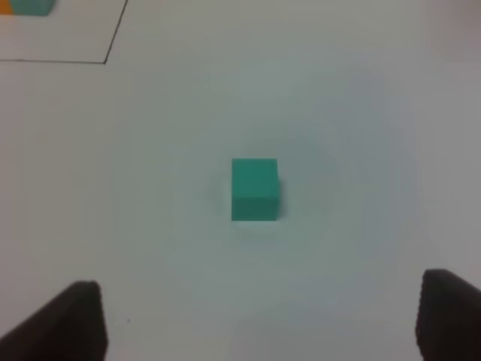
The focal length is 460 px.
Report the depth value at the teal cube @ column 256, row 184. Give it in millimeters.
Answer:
388 mm, roughly.
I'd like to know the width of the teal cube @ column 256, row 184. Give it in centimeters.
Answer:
Approximately 4.1 cm.
